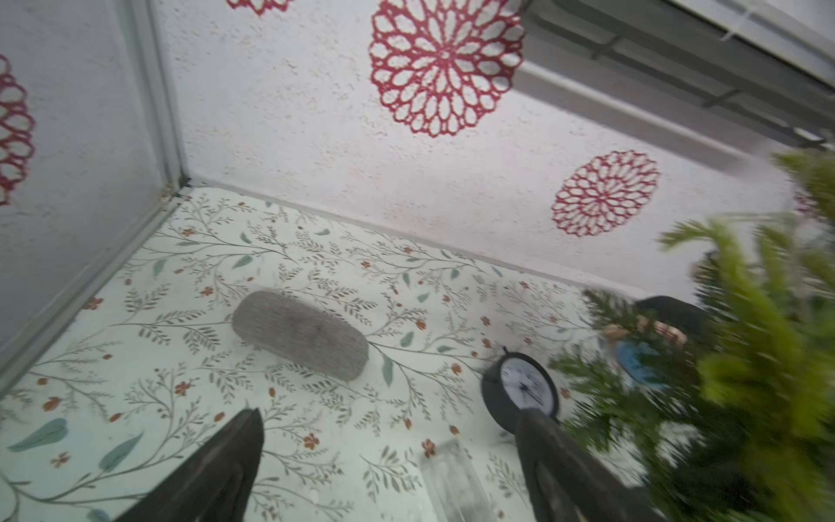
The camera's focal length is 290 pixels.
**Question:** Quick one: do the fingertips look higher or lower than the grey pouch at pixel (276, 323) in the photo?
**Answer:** lower

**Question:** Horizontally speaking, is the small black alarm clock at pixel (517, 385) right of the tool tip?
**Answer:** yes

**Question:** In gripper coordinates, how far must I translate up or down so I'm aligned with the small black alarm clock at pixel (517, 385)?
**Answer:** 20.5 centimetres down

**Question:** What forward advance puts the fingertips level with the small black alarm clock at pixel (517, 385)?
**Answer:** 19.2 centimetres

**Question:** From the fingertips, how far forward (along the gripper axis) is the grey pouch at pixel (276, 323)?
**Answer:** 19.7 centimetres

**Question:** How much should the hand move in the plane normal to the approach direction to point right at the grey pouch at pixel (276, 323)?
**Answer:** 13.4 centimetres left and 11.9 centimetres down

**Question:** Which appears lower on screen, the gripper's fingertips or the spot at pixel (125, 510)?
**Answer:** the spot at pixel (125, 510)

